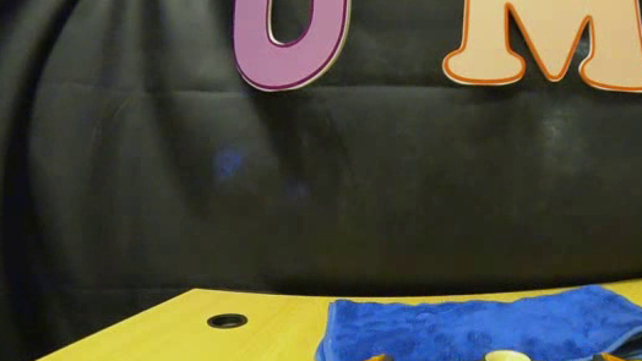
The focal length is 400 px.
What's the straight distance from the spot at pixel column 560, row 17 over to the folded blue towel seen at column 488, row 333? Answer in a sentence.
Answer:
A straight line from the spot at pixel column 560, row 17 to the folded blue towel seen at column 488, row 333 would be 20.1 inches long.
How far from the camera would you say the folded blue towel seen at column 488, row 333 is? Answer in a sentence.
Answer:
The image puts the folded blue towel seen at column 488, row 333 at a depth of 11.7 inches.
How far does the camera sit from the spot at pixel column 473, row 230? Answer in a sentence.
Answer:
The depth of the spot at pixel column 473, row 230 is 20.0 inches.
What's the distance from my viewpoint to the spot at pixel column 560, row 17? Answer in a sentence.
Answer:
From the look of it, the spot at pixel column 560, row 17 is 18.0 inches from the camera.
